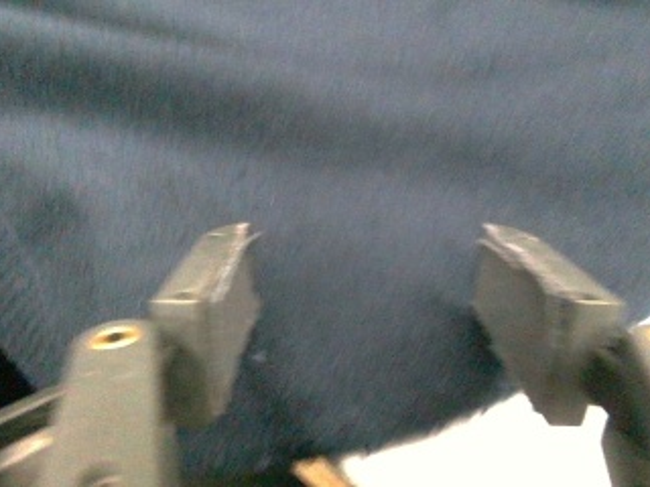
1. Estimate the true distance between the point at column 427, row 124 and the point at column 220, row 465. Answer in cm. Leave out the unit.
13.1
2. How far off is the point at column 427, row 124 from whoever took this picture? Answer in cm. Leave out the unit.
16.5
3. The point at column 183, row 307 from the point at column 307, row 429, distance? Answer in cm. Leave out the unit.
5.2
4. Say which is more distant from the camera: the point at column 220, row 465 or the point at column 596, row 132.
point at column 596, row 132
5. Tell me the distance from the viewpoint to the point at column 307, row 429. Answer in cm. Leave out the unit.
10.7
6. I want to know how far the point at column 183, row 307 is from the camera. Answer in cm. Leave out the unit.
7.2
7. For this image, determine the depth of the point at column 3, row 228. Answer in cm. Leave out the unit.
12.4
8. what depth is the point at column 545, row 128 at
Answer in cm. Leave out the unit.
16.5
